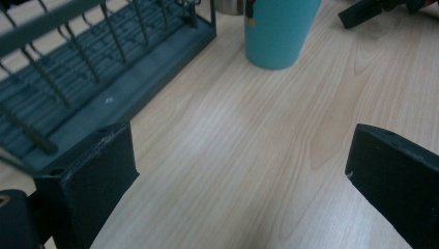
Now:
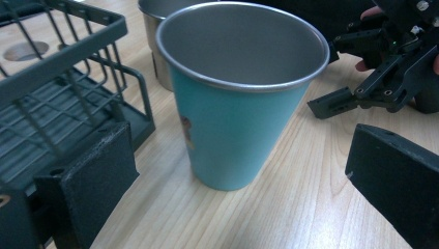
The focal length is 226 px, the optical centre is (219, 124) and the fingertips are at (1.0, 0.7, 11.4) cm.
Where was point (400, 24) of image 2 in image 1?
out of view
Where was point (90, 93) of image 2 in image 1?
[170, 4]
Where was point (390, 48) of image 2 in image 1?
out of view
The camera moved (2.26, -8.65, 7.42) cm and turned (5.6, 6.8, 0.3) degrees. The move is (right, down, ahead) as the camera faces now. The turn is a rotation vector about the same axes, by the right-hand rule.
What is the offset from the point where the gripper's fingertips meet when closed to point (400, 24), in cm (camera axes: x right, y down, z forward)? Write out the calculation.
Match in image 1: out of view, so can't triangulate
Depth ≈ 19.6 cm
Right of the camera ≈ 15.9 cm
Down from the camera ≈ -8.8 cm
From the fingertips = (right, down, depth) - fingertips = (15.9, -8.8, 19.6) - (1.0, 0.7, 11.4) = (14.9, -9.5, 8.2) cm
Is that point where the fingertips would close? no
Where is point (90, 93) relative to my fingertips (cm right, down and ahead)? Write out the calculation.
Match in image 1: (170, 4)
Lens distortion: small
Corrected for the turn = (170, 4) rotated by (-5.6, -6.8, -0.3) degrees = (143, 28)
Shift in y = 28 - 93 = -65 px
Pixels from centre = 28 - 124 = -96 px
Depth = (focal length * move down - pixels from centre * move ahead) / shift = (226 * (-8.65) - (-96) * 7.42) / (-65) = (-1954.9 - (-712.32)) / (-65) = -1242.58 / (-65) = 19.1 cm
Right of the camera = (x - centre x) * depth / focal length = (90 - 219) * 19.1 / 226 = -10.9 cm
Down from the camera = (y - centre y) * depth / focal length = (93 - 124) * 19.1 / 226 = -2.6 cm
From the fingertips = (right, down, depth) - fingertips = (-10.9, -2.6, 19.1) - (1.0, 0.7, 11.4) = (-11.9, -3.3, 7.7) cm
Is that point where the fingertips would close? no
